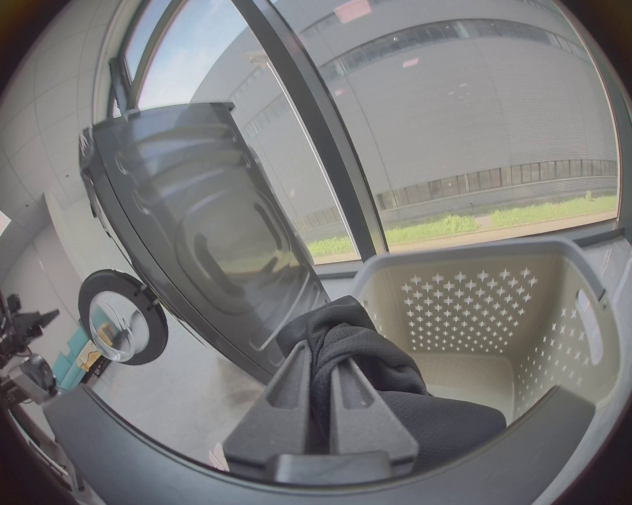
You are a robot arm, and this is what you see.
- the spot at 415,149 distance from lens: 46.4 centimetres
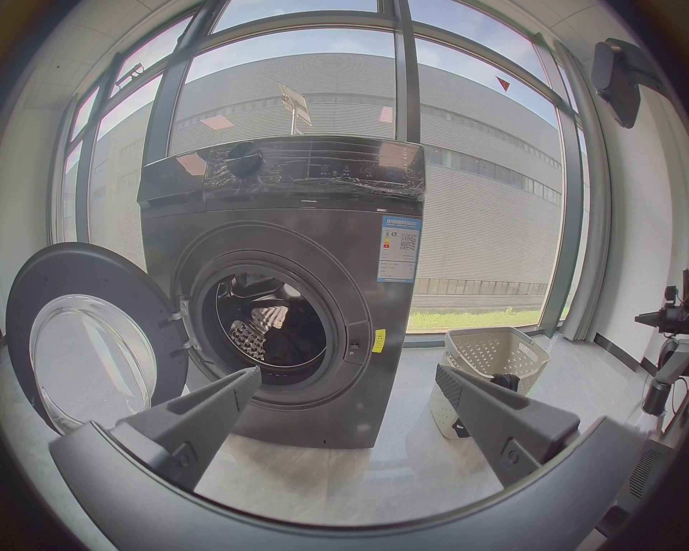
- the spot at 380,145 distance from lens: 25.6 centimetres
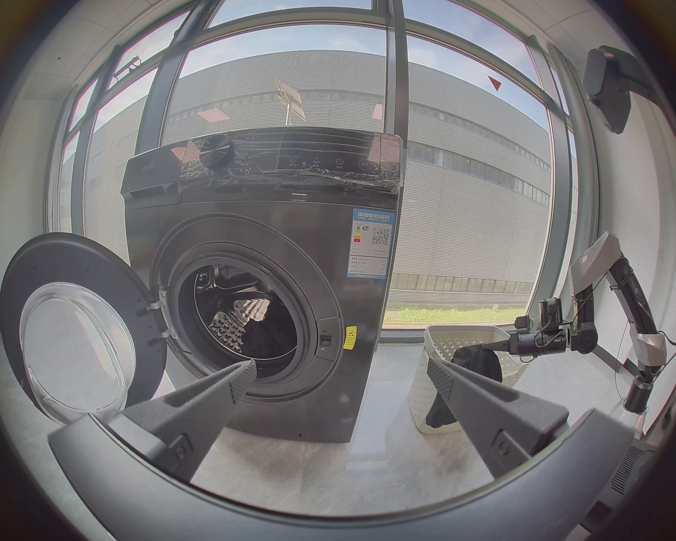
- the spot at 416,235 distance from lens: 89.8 centimetres
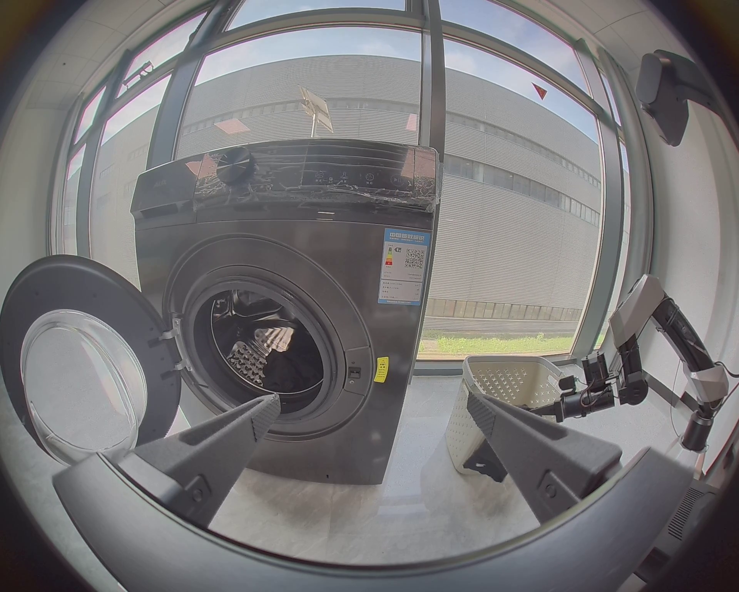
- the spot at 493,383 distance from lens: 64.0 centimetres
